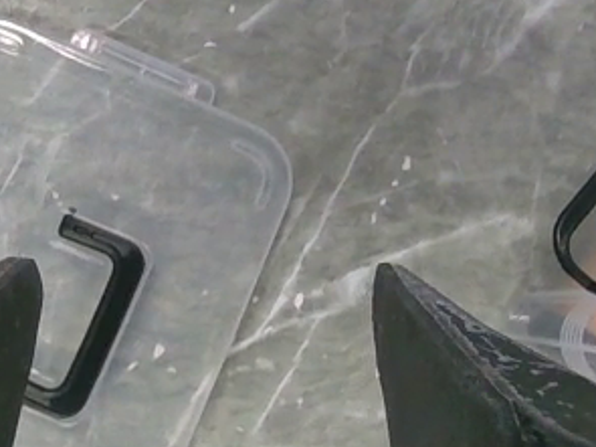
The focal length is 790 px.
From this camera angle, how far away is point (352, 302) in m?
0.37

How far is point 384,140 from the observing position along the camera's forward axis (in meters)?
0.38

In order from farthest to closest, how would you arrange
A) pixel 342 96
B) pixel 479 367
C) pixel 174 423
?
pixel 342 96 → pixel 174 423 → pixel 479 367

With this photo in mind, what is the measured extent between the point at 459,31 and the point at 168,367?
0.695ft

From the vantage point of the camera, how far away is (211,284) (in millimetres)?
359

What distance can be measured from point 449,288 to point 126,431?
0.530 feet

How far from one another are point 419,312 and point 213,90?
10.12 inches

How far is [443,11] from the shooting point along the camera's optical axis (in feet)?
1.28

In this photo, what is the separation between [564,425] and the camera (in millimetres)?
80

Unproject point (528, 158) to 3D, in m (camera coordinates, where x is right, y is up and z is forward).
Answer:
(0.111, 0.032, 0.390)

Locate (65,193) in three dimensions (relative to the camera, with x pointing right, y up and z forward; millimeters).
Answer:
(-105, 14, 351)

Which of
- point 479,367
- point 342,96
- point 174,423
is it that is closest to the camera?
point 479,367

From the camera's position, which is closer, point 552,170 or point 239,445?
point 239,445

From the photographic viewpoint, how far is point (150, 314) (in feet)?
1.16

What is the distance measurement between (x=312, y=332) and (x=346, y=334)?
16 mm

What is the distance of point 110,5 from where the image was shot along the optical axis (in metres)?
0.36

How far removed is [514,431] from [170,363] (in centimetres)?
28.1

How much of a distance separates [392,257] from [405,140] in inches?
2.21

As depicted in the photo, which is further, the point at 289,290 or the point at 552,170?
the point at 552,170

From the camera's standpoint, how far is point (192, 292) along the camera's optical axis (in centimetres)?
35.8

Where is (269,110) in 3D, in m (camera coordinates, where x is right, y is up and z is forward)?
(-0.014, 0.053, 0.370)

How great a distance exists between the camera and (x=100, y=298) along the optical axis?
35.0 centimetres

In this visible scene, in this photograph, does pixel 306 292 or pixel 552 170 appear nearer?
pixel 306 292
